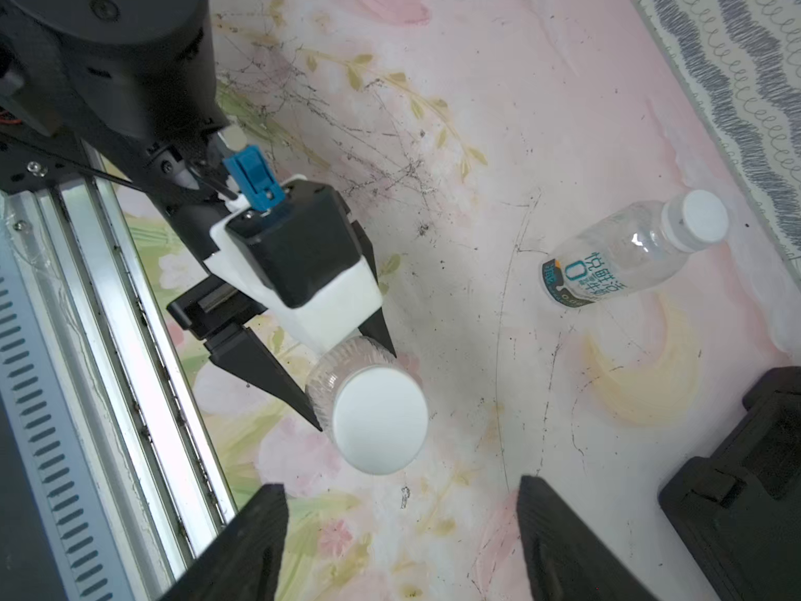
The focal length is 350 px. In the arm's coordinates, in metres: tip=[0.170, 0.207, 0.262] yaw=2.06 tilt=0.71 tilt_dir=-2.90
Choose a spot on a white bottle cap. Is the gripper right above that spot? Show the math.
White bottle cap: pixel (379, 421)
Going straight down, the gripper lands at: (377, 462)
Error right in the image ≈ 0.001 m
Error up in the image ≈ 0.014 m
Image right, in the arm's axes = (cos(yaw), sin(yaw)) = (cos(2.06), sin(2.06)) = (-0.470, 0.883)
Image up, in the arm's axes = (-sin(yaw), cos(yaw)) = (-0.883, -0.470)
Move = error right × image right + error up × image up = 0.001 × (-0.470, 0.883) + 0.014 × (-0.883, -0.470) = (-0.013, -0.006) m
Goal = tip + move = (0.170, 0.207) + (-0.013, -0.006) = (0.157, 0.201) m
Distance to move = √((-0.013)² + (-0.006)²) = 0.014 m
Lined up (within 0.02 m)? 0.014 < 0.02, so yes
